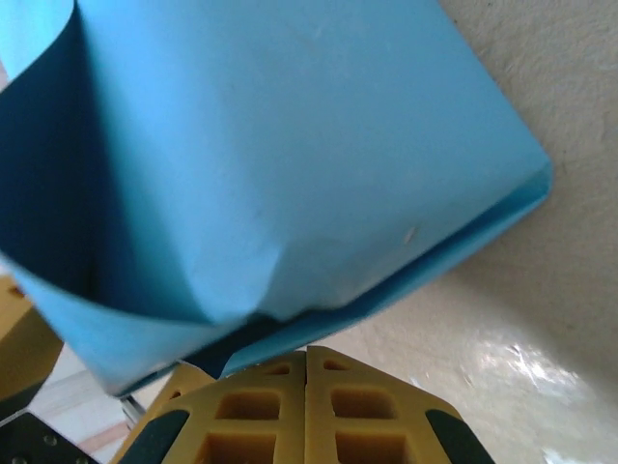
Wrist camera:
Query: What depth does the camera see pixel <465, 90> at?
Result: 75 mm.
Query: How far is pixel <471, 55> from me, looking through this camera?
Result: 81 mm.
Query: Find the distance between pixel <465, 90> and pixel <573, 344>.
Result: 60 mm.
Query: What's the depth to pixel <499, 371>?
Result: 97 mm.
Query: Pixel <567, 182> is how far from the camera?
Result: 77 mm.
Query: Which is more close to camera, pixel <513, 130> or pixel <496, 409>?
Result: Pixel <513, 130>.
